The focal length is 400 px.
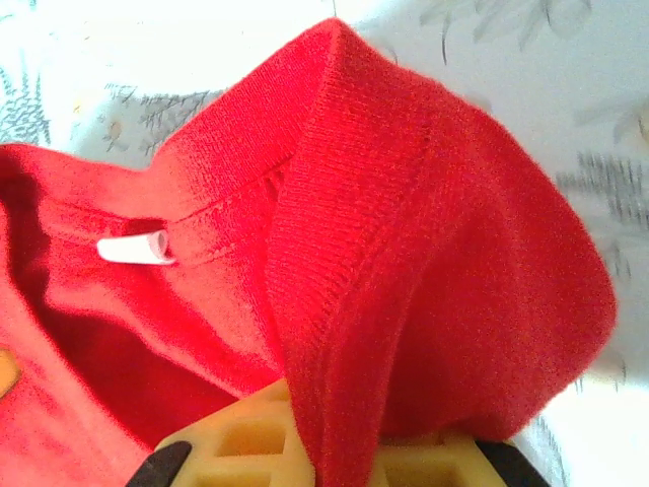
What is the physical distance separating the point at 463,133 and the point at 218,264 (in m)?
0.07

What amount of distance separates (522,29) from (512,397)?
91mm

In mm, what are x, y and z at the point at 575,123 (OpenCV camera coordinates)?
(62, -30, 97)

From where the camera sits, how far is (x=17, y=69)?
0.26m

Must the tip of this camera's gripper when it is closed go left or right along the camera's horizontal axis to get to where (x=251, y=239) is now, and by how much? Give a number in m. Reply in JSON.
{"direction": "left", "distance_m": 0.019}

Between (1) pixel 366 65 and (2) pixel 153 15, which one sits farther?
(2) pixel 153 15

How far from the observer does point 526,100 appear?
10.3 centimetres

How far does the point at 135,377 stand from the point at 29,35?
0.791 ft

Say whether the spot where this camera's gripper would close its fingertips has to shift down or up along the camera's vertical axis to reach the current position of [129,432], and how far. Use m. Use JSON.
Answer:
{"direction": "down", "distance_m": 0.022}

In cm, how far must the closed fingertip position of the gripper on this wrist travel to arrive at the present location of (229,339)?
3.4

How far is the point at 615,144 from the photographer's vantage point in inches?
3.68

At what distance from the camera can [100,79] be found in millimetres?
206

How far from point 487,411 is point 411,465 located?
1.6 centimetres

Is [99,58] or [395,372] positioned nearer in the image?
[395,372]

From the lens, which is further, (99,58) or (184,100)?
(99,58)

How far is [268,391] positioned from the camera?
0.267ft

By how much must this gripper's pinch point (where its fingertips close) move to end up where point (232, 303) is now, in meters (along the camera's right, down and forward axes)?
(-0.026, -0.020, 0.010)

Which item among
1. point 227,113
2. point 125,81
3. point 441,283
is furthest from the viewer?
point 125,81

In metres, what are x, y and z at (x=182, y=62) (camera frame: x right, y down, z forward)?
(-0.064, -0.079, 0.172)

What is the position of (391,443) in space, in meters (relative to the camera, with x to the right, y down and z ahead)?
(0.011, 0.034, 0.066)

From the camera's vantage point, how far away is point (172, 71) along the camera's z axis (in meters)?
0.17

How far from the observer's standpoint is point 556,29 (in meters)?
0.10

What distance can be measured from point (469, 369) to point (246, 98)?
6.5cm

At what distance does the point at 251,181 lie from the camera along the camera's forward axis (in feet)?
0.28

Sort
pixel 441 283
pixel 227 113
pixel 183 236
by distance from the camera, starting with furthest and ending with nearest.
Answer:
pixel 183 236 > pixel 227 113 > pixel 441 283

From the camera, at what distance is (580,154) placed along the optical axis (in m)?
0.10

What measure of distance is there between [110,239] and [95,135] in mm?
118
